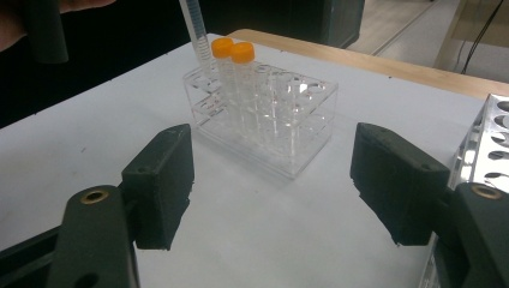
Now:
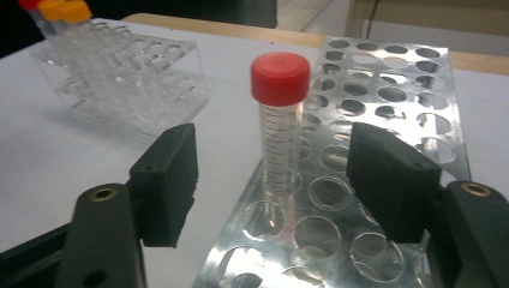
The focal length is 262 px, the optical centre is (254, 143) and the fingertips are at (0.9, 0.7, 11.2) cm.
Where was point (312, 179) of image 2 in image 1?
out of view
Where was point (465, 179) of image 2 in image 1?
out of view
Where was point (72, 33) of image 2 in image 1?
[233, 70]
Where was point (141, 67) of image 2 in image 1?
[290, 108]
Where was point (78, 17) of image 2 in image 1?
[246, 59]
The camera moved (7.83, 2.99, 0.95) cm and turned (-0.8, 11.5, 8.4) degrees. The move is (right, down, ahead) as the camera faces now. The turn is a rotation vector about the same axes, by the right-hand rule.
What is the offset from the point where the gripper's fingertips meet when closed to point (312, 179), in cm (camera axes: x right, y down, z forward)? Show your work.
Match in image 1: out of view, so can't triangulate
Depth by eye ≈ 13.0 cm
Right of the camera = (x - centre x) · depth / focal length = (312 - 254) · 13.0 / 262 = 2.9 cm
Down from the camera = (y - centre y) · depth / focal length = (179 - 143) · 13.0 / 262 = 1.8 cm
Offset = (right, down, depth) - fingertips = (2.9, 1.8, 13.0) - (0.9, 0.7, 11.2) = (2.0, 1.1, 1.8) cm
Between the fingers? maybe
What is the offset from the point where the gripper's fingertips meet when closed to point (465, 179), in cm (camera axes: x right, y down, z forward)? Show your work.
Match in image 1: out of view, so can't triangulate
Depth by eye ≈ 12.4 cm
Right of the camera = (x - centre x) · depth / focal length = (465 - 254) · 12.4 / 262 = 10.0 cm
Down from the camera = (y - centre y) · depth / focal length = (179 - 143) · 12.4 / 262 = 1.7 cm
Offset = (right, down, depth) - fingertips = (10.0, 1.7, 12.4) - (0.9, 0.7, 11.2) = (9.1, 1.0, 1.2) cm
Between the fingers? no
